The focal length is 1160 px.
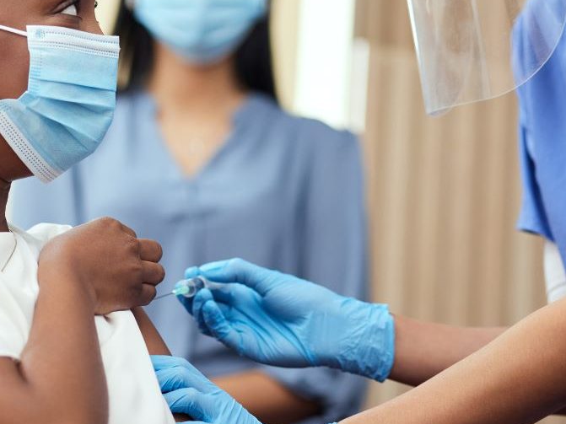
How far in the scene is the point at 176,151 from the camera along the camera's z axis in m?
2.25

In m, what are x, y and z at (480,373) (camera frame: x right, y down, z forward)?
(0.20, 0.16, 1.17)

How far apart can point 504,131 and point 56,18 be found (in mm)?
2407

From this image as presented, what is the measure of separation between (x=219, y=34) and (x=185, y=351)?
697mm

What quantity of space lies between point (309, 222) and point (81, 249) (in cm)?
114

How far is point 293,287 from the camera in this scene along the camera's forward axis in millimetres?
1474

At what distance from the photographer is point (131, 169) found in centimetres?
219

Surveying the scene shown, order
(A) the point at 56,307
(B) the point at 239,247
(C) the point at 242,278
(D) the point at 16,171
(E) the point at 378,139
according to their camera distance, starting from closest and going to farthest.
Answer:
(A) the point at 56,307
(D) the point at 16,171
(C) the point at 242,278
(B) the point at 239,247
(E) the point at 378,139

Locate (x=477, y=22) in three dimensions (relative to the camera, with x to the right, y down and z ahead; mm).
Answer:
(238, -232, 1423)

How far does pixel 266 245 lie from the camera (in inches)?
83.9

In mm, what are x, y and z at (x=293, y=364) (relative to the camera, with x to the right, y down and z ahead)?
(14, 193, 1465)

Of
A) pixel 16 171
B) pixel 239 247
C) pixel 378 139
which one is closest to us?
pixel 16 171

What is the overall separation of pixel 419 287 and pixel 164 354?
212 centimetres

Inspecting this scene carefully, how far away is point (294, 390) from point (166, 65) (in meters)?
0.77

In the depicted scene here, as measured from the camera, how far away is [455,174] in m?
3.33

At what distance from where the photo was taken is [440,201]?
10.8 feet

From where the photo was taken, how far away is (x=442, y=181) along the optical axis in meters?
3.31

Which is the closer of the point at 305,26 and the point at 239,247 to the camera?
the point at 239,247

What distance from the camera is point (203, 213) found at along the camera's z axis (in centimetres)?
215

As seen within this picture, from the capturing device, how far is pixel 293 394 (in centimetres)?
200

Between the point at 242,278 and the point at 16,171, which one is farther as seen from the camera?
the point at 242,278

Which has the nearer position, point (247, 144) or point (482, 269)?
point (247, 144)

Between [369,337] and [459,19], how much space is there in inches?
16.1
